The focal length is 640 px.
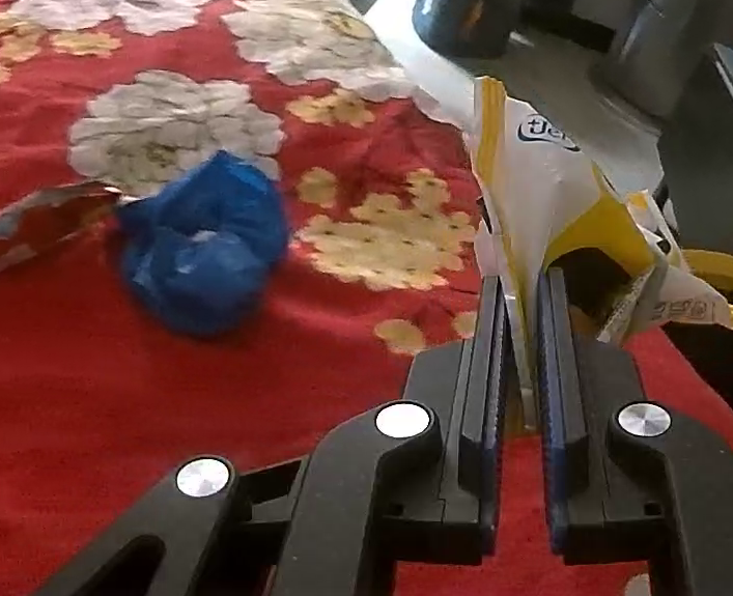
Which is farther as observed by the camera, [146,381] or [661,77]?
[661,77]

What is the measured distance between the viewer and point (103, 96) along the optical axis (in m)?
0.306

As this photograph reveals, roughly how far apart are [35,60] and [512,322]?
322mm

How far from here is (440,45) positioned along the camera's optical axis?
1679 mm

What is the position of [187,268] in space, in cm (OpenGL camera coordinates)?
(-6.5, 0.8, -22.4)

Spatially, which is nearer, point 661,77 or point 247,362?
point 247,362

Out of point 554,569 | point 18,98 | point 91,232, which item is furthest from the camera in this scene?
point 18,98

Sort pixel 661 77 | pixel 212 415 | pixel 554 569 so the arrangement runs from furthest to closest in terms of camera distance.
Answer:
pixel 661 77, pixel 212 415, pixel 554 569

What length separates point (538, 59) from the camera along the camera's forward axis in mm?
1802

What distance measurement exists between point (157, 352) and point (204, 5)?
26.6cm

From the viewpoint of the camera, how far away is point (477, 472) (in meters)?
0.076

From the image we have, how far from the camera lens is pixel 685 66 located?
1.580m

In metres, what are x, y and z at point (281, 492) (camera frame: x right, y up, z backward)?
(-0.012, -0.025, -0.080)

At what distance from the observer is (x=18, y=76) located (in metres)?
0.296

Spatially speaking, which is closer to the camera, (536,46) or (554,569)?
(554,569)

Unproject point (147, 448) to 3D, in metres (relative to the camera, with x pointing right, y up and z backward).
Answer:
(-0.073, -0.051, -0.199)

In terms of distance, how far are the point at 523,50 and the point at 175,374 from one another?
1858mm

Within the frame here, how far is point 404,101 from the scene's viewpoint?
35.8 cm

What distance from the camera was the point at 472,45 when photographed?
1.673 meters

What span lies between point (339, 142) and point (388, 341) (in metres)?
0.122

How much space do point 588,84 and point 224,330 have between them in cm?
181.5

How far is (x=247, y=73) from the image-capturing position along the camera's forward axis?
34.3cm

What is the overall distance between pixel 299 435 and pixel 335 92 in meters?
0.202
